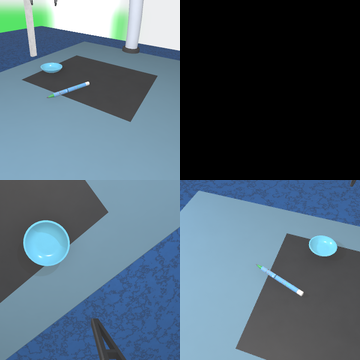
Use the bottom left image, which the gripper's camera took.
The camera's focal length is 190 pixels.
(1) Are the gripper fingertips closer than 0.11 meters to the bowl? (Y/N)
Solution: N
